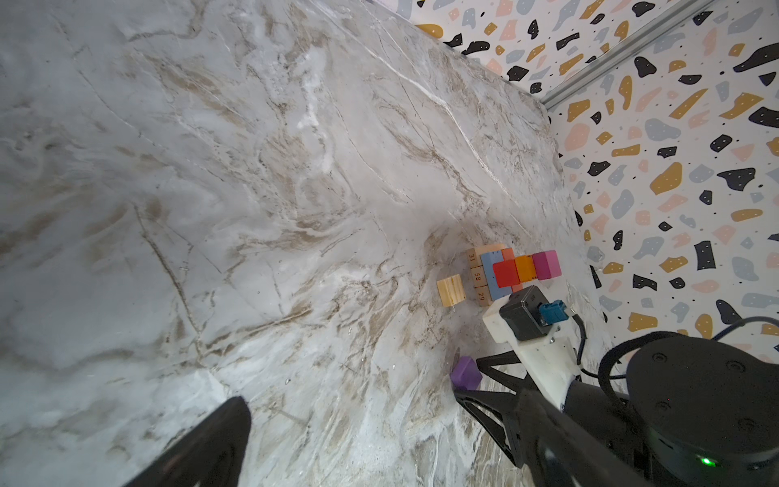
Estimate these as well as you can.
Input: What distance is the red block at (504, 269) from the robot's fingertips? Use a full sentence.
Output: Measured at the fingertips, my distance to the red block at (504, 269) is 11.6 inches.
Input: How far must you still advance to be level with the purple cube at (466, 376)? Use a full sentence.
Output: Projected onto the approach axis, the distance from the fingertips to the purple cube at (466, 376) comes to 6.3 inches.
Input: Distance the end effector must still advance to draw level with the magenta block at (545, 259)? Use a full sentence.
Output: The forward offset of the magenta block at (545, 259) from the gripper's fingertips along the approach axis is 8.7 inches.
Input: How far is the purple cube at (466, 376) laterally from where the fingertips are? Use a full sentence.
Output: Lining my fingers up with the purple cube at (466, 376) takes a sideways move of 3.7 inches to the right.
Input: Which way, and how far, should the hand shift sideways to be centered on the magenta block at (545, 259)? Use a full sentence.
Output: Seen from the wrist camera, the magenta block at (545, 259) is offset from the fingertips by 7.4 inches to the right.
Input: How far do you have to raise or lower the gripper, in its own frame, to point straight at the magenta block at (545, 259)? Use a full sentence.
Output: The TCP, moving up or down in the gripper's frame to center on the magenta block at (545, 259), needs to go 2.4 inches down.
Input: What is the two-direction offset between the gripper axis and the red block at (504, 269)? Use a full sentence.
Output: To line the gripper up with the red block at (504, 269) in its own frame, it should move 6.0 inches to the right and 3.2 inches down.
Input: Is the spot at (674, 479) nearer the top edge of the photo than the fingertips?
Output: No.
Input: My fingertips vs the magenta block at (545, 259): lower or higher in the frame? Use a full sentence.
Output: The fingertips are lower in the frame.
